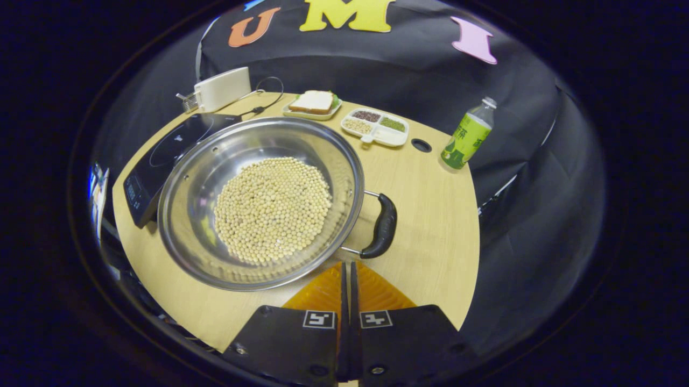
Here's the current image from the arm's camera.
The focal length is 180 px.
Question: The green bottle at [465, 141] or the steel pot at [215, 161], which one's closer? Answer in JSON.
Answer: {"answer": "steel pot"}

Question: The sandwich plate at [313, 104] or the surface at [391, 78], which one's closer? Answer in JSON.
Answer: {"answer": "sandwich plate at [313, 104]"}

Question: The surface at [395, 109] or the surface at [456, 239], which one's closer? Answer in JSON.
Answer: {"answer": "surface at [456, 239]"}

Question: The surface at [434, 164] or the surface at [313, 124], which one's closer? Answer in JSON.
Answer: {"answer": "surface at [313, 124]"}

Question: The surface at [406, 154] or the surface at [337, 270], which one's closer? Answer in JSON.
Answer: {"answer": "surface at [337, 270]"}

Question: How distant is the green bottle at [465, 141] from the sandwich plate at [313, 104] (m)? Answer in JSON.
Answer: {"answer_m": 0.379}

Question: Using depth, how far is the surface at [395, 109] from the steel pot at [215, 161] (m)? Answer in JSON.
Answer: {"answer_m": 0.629}

Question: Distance between the surface at [406, 154] and the surface at [313, 124] please
I need it in m. Answer in JSON.
Answer: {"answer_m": 0.220}

